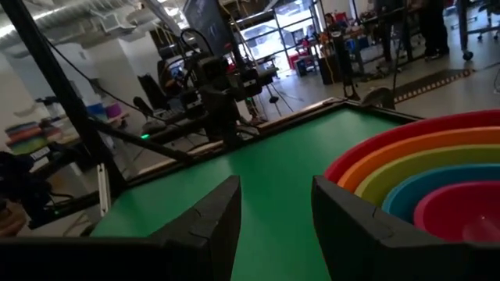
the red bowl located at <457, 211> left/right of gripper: right
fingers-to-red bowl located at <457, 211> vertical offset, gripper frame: 3 in down
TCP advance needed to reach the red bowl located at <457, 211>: 4 in
